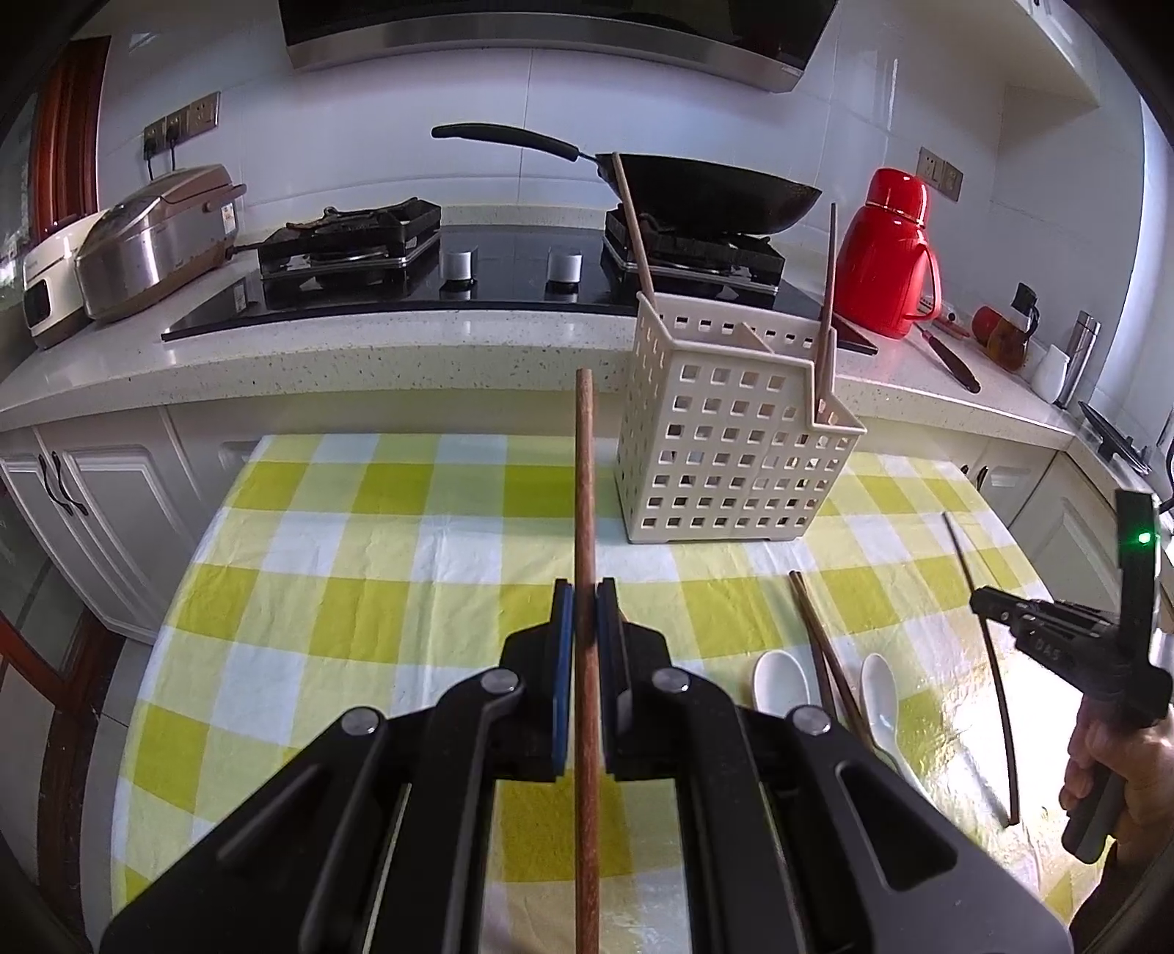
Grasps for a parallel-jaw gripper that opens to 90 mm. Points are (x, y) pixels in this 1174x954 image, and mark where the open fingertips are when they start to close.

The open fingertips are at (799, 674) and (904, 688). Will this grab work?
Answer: Yes

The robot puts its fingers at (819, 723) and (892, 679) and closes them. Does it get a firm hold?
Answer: Yes

